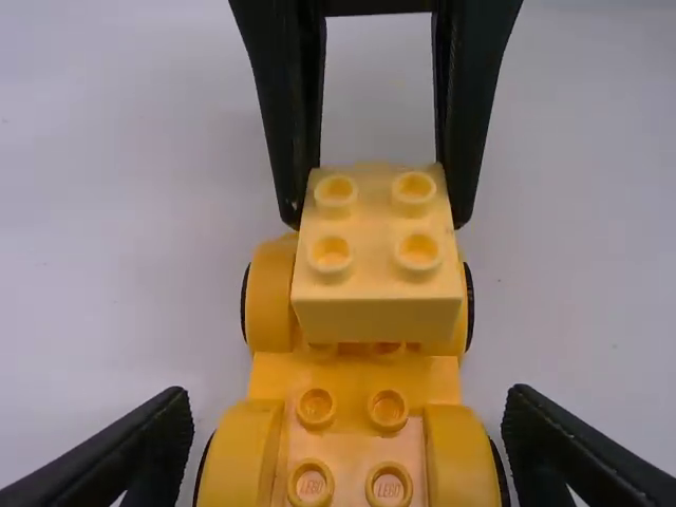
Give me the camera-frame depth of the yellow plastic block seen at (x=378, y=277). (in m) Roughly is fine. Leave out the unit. 0.08
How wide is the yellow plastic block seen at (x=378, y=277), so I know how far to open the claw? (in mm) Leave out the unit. 32
